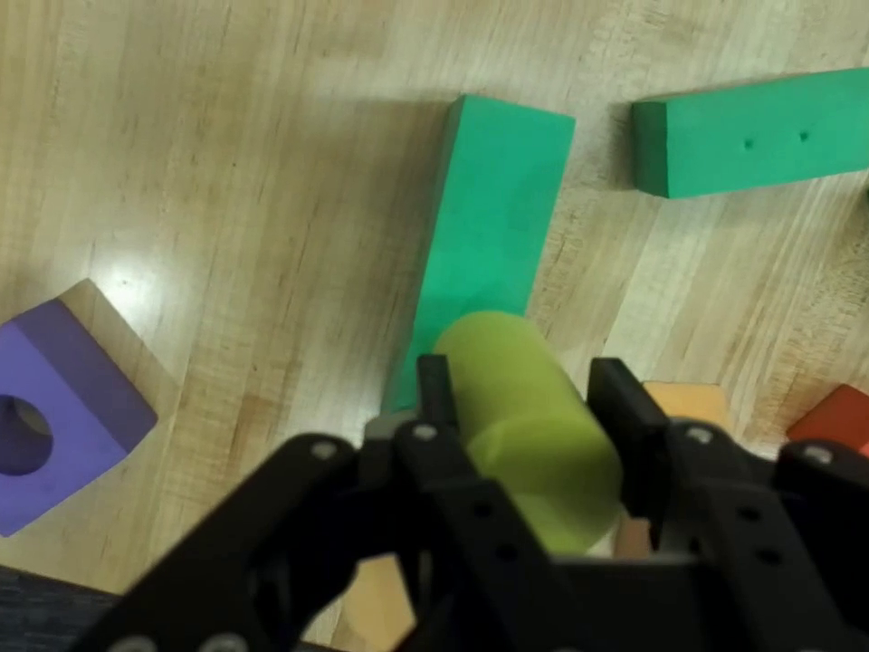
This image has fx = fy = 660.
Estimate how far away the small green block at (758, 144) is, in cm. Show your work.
Actual size ≈ 3.7 cm
Edge pixels: (749, 85), (764, 184)
Size in pixels = √((764 − 749)² + (184 − 85)²) = 100 px
Depth = focal length × actual size / size in pixels = 660 × 3.7 / 100 = 24.4 cm
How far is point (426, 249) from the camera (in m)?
0.23
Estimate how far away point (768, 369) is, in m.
0.31
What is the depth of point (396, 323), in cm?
31.0
